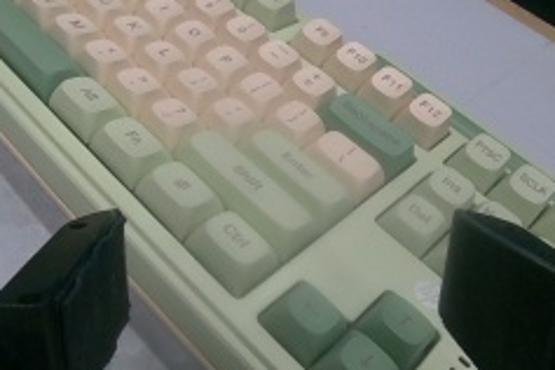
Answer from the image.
1. When adding a border on one side to centre the keyboard at pixel [193, 106], which side is left without a border, left or right?
Right
2. If the camera rolled a half turn around its lens axis, which side of the image would the keyboard at pixel [193, 106] be on, right or left?
Right
